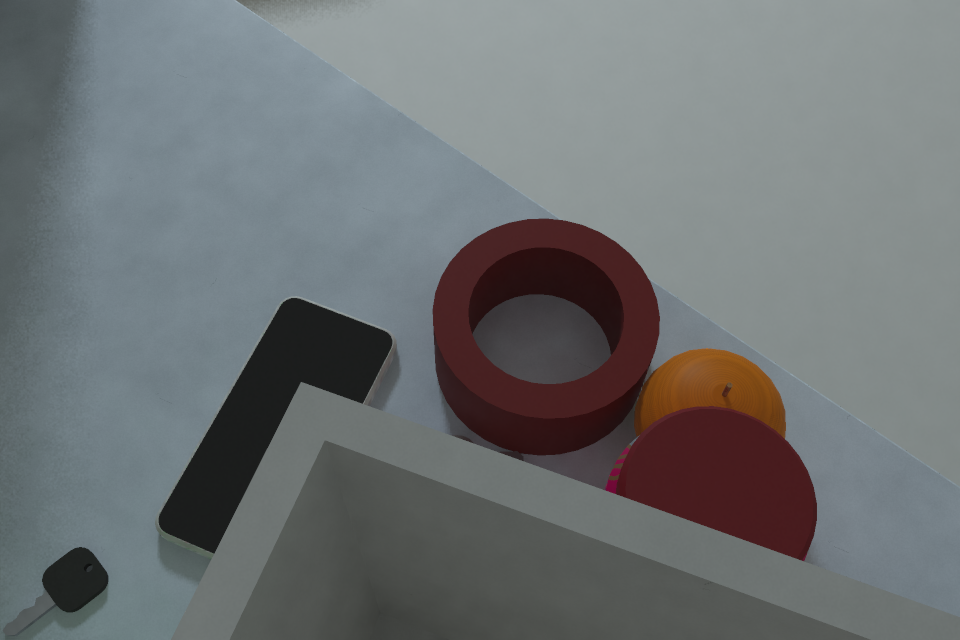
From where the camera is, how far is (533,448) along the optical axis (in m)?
0.51

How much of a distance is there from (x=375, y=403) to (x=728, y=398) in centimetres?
17.9

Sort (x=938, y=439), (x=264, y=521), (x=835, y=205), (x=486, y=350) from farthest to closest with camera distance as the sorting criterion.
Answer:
1. (x=835, y=205)
2. (x=938, y=439)
3. (x=486, y=350)
4. (x=264, y=521)

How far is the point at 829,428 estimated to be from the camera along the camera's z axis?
20.57 inches

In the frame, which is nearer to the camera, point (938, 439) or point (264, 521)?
point (264, 521)

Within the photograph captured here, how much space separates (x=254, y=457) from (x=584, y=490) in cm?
26.7

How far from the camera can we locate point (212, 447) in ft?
1.65

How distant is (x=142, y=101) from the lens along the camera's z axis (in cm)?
61.6

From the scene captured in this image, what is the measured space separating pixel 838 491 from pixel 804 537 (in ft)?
0.53

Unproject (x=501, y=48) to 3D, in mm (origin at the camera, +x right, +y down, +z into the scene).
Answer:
(36, -454, 1703)

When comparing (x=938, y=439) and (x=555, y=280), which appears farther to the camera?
(x=938, y=439)

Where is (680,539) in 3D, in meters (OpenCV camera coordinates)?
(0.053, 0.058, 0.269)

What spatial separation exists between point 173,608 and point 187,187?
0.788ft

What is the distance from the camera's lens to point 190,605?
0.851 feet

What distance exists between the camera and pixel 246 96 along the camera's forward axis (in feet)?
2.03

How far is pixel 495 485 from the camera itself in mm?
276

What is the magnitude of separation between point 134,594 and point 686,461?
0.27 m

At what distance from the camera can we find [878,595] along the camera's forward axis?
0.863 ft

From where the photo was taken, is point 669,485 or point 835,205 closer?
point 669,485

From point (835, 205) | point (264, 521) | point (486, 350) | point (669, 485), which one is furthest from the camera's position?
point (835, 205)

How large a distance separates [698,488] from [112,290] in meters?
0.34

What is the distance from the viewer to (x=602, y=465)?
511 millimetres

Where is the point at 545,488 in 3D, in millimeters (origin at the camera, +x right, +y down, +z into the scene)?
(18, 46, 275)
